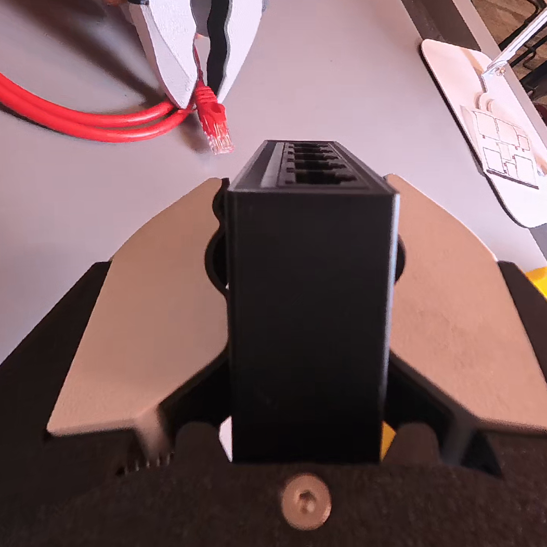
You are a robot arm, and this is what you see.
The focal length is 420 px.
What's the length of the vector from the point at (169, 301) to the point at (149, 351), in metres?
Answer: 0.012 metres
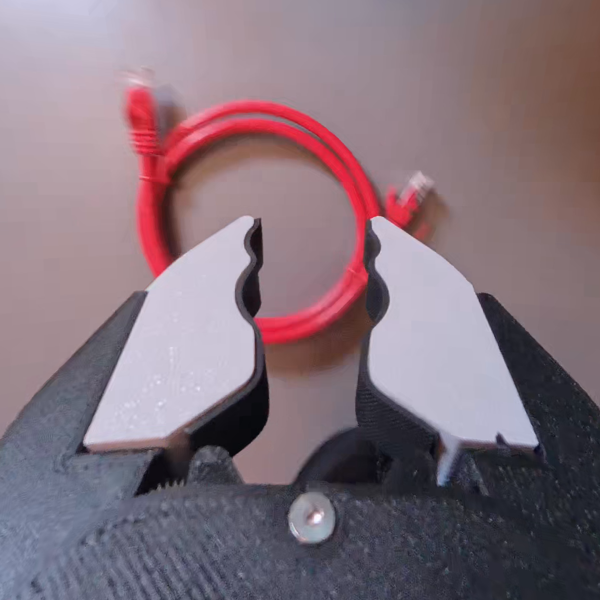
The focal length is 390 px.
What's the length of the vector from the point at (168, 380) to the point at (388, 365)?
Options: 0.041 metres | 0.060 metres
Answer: 0.041 metres
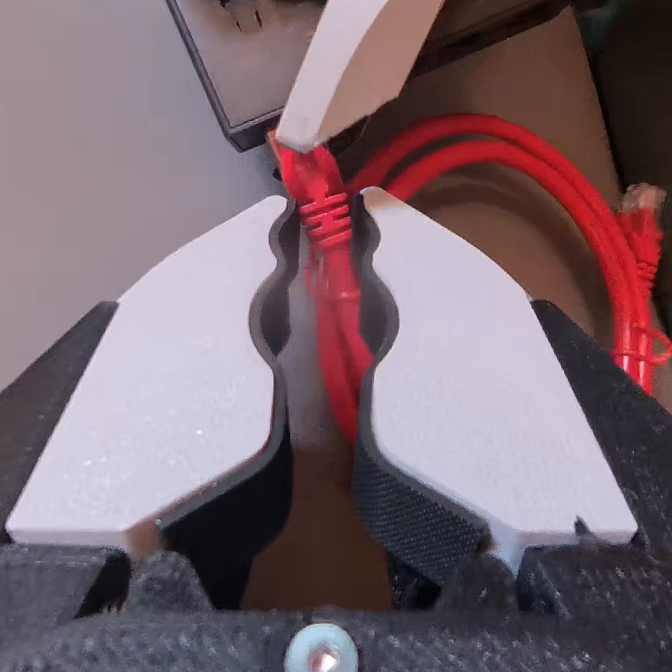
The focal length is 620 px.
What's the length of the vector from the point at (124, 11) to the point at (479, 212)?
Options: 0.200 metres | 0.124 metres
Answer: 0.124 metres
